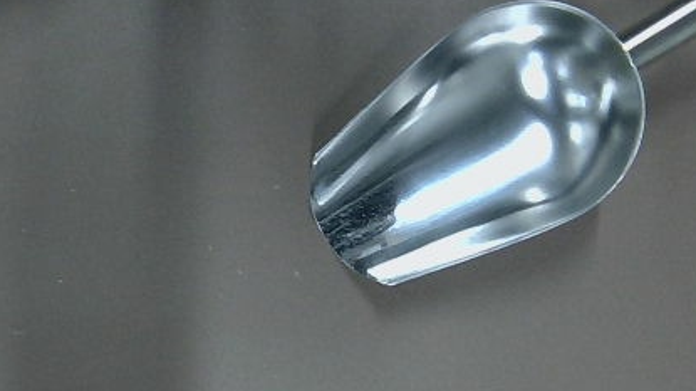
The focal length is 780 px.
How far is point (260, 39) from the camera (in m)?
0.369
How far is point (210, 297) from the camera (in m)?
0.371
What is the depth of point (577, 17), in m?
0.331
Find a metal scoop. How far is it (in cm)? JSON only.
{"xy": [510, 130], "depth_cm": 33.9}
